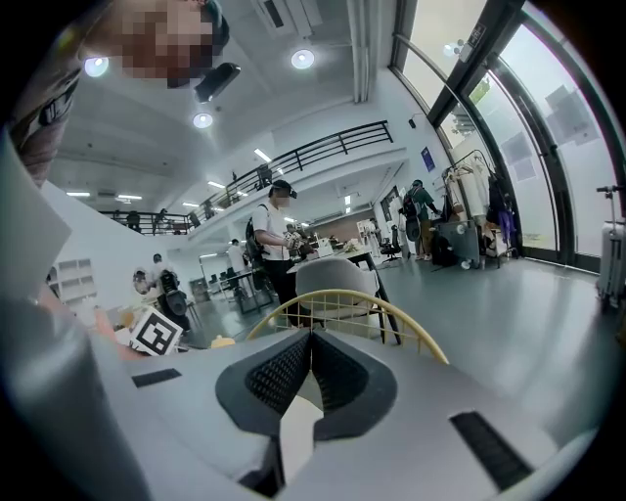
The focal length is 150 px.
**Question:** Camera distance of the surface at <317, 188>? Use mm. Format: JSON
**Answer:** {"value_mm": 3959}

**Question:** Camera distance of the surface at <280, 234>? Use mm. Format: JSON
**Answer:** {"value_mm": 1483}

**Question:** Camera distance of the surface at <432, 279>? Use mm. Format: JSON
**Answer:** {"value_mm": 1755}

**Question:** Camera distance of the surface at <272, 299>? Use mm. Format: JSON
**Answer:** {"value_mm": 2863}

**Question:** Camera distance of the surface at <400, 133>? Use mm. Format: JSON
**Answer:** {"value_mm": 2804}

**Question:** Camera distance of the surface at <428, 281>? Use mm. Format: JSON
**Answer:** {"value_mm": 1756}

